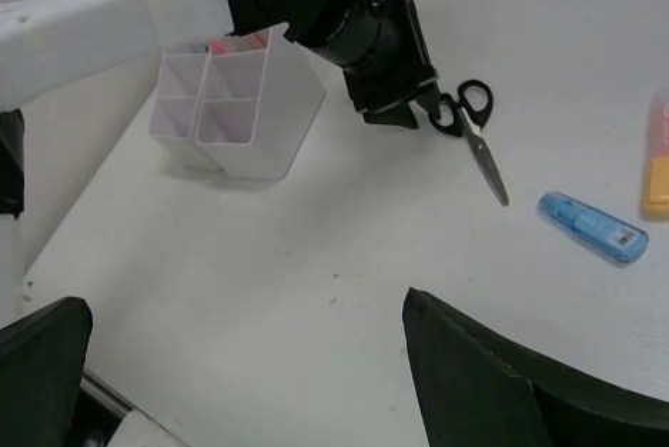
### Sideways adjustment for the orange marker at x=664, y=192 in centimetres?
right 29.5

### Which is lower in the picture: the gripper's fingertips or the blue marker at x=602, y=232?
the gripper's fingertips

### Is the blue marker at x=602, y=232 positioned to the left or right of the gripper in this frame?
right

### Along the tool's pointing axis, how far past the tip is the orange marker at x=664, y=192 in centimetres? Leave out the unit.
19.9

